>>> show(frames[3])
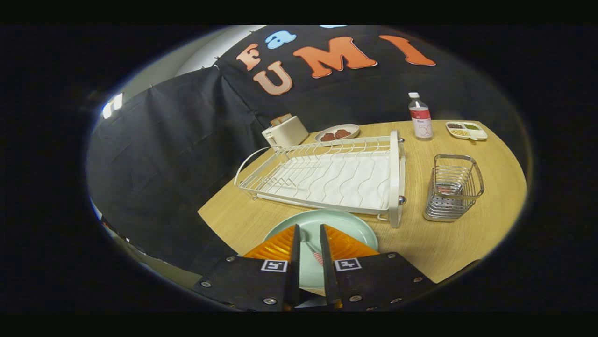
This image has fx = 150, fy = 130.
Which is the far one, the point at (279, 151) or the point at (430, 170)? The more distant is the point at (279, 151).
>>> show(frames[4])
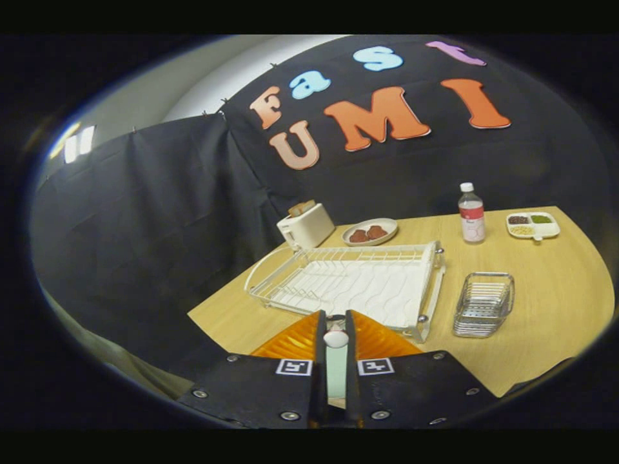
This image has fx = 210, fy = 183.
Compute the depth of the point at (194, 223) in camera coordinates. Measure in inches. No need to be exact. The camera is 40 inches from the point at (194, 223).
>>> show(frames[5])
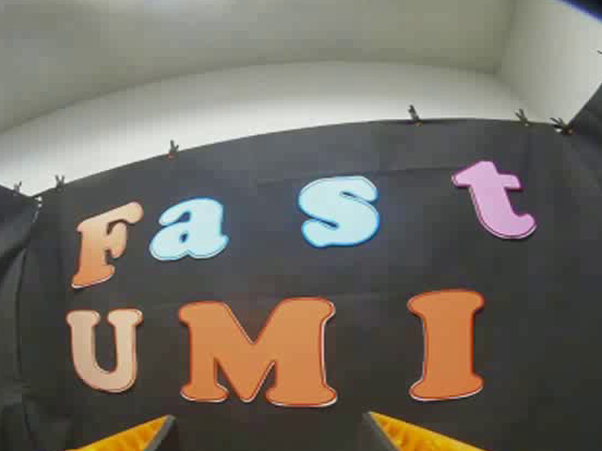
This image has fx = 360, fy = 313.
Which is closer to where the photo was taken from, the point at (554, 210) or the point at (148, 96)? It looks like the point at (554, 210) is nearer.
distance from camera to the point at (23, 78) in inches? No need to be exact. Looks like 51 inches.
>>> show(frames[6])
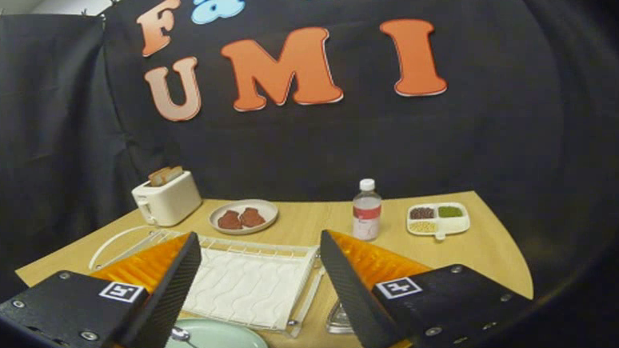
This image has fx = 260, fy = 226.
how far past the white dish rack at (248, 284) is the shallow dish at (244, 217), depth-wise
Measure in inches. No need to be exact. About 9 inches further away.
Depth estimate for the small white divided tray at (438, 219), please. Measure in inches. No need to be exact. Roughly 23 inches.
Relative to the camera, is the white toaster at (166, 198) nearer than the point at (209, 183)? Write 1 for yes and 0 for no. 1
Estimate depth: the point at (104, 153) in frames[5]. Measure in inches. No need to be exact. Its depth is about 52 inches.
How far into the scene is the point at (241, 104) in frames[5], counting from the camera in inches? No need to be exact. 55 inches, roughly.
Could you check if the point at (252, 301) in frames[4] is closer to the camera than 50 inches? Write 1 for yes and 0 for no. 1
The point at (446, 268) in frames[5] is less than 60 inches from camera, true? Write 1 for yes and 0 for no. 1
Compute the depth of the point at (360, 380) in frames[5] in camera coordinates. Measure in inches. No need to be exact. Its depth is about 25 inches.
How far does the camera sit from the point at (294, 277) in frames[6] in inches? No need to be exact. 19 inches from the camera.
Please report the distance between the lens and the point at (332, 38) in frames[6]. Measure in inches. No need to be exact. Around 25 inches.
